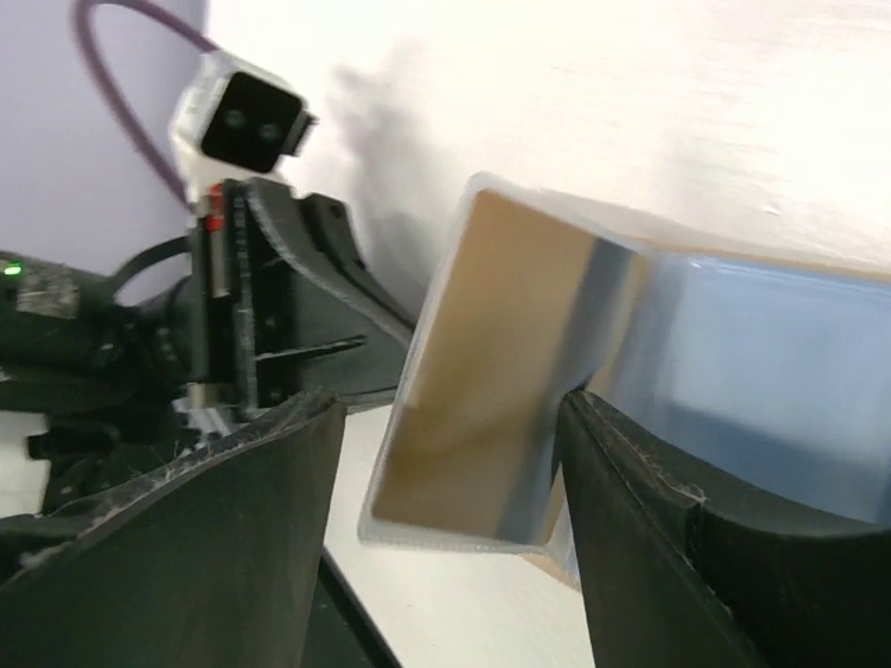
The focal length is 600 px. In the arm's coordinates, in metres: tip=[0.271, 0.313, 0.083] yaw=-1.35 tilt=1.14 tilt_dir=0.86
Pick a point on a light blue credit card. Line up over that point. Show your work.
Light blue credit card: pixel (791, 376)
Going straight down, the gripper lands at: (447, 405)
Gap right in the picture ~ 0.052 m
Gap up in the picture ~ 0.008 m
Picture right, in the arm's axes = (cos(yaw), sin(yaw)) = (cos(-1.35), sin(-1.35)) = (0.219, -0.976)
Picture up, in the arm's axes = (-sin(yaw), cos(yaw)) = (0.976, 0.219)
Move = gap right * picture right + gap up * picture up = 0.052 * (0.219, -0.976) + 0.008 * (0.976, 0.219) = (0.019, -0.049) m
Goal = tip + move = (0.271, 0.313) + (0.019, -0.049) = (0.290, 0.264) m
Length of the move = sqrt(0.019**2 + (-0.049)**2) = 0.053 m
Lined up before the move (within 0.02 m)? 0.053 >= 0.02, so no
